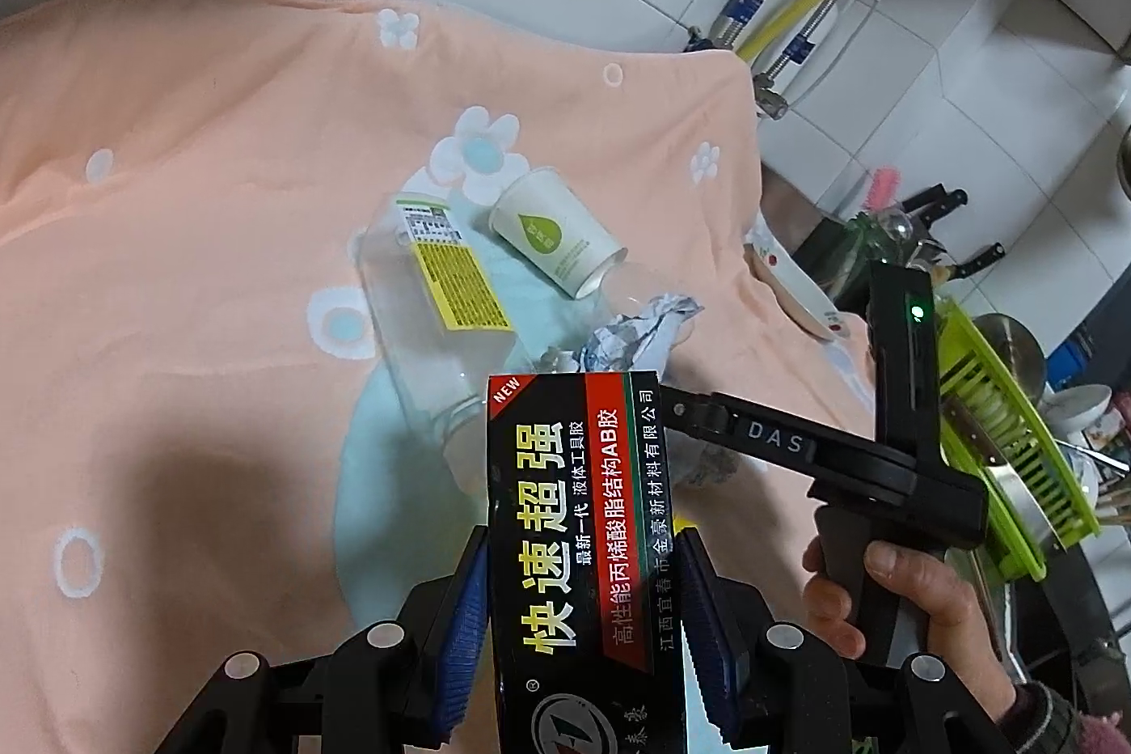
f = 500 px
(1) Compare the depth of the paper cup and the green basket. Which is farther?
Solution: the green basket
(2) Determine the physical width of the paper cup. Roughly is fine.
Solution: 54 mm
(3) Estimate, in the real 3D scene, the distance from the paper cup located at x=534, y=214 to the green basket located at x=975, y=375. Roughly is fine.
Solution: 585 mm
